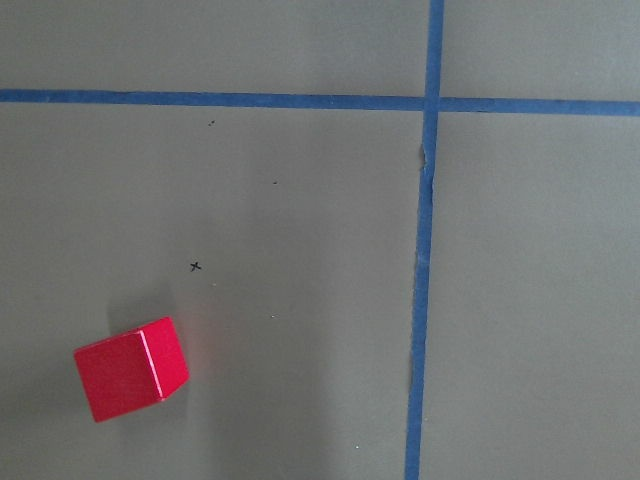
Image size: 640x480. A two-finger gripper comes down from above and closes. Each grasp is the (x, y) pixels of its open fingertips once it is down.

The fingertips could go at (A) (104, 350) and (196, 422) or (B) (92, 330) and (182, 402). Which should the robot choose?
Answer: B

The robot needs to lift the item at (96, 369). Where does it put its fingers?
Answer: [[123, 316], [156, 409]]

